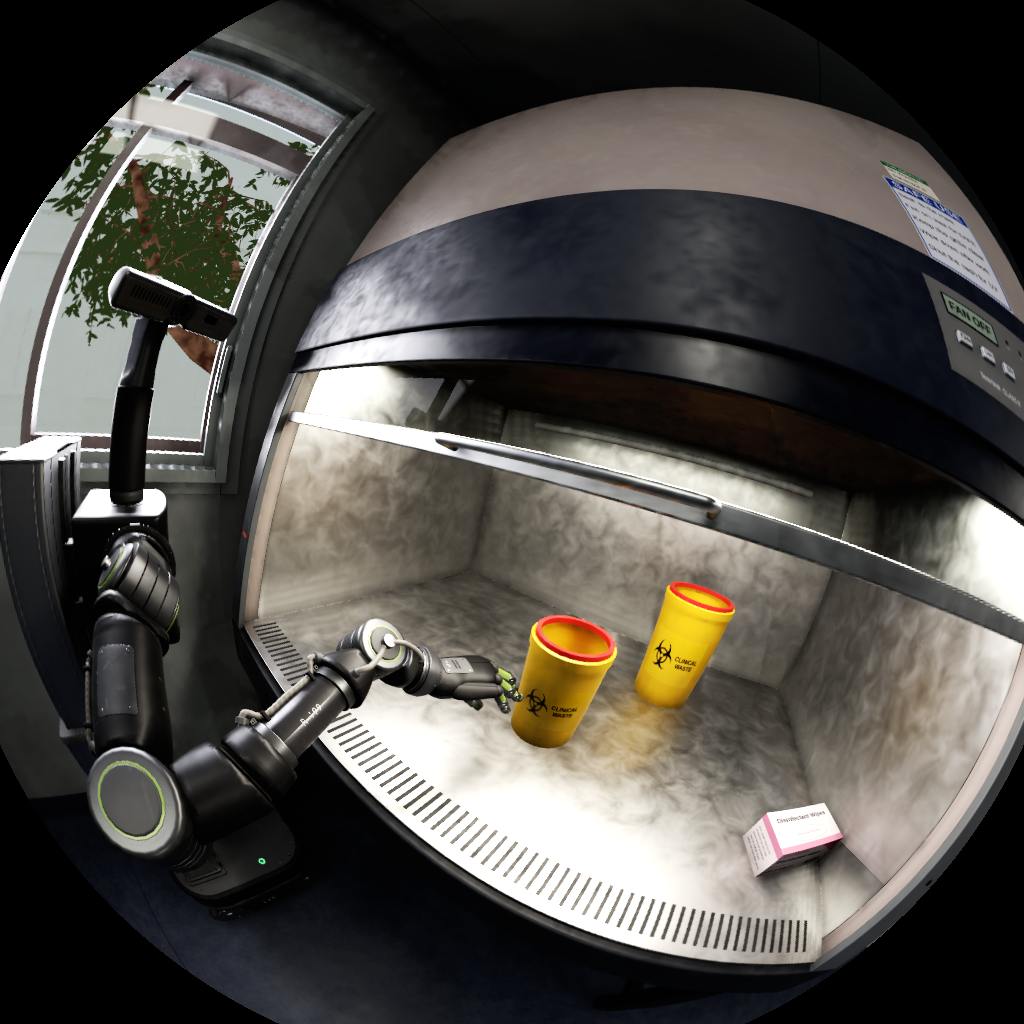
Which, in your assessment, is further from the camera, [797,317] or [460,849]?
[460,849]

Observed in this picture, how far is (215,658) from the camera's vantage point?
0.665m

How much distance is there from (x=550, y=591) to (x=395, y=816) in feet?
2.955

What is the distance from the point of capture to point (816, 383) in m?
0.165

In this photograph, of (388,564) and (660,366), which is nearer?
(660,366)

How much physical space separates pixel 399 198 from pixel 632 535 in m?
1.162

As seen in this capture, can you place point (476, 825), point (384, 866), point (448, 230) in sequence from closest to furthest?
point (476, 825), point (448, 230), point (384, 866)

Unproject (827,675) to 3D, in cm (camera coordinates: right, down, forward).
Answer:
(75.7, 39.2, 49.1)

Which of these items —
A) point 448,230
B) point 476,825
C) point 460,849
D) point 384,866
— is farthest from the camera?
point 384,866

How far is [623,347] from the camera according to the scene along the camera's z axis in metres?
0.243

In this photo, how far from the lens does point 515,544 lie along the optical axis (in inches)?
47.61

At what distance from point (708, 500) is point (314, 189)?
1.121 m

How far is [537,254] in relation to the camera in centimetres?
29.2

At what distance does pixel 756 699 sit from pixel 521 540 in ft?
3.088

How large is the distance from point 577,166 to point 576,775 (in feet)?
3.131

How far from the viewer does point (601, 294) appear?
9.84 inches

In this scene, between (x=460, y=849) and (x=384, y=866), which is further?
(x=384, y=866)

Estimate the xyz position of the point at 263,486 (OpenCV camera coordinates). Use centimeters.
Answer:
(-49.9, -5.1, 55.3)

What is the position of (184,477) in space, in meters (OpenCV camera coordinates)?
(-0.770, -0.081, 0.529)

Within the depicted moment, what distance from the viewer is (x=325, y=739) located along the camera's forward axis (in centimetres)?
38.3

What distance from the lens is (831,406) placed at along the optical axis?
159mm

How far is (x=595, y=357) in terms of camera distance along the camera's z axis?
0.253m

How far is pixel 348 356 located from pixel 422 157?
1036 mm
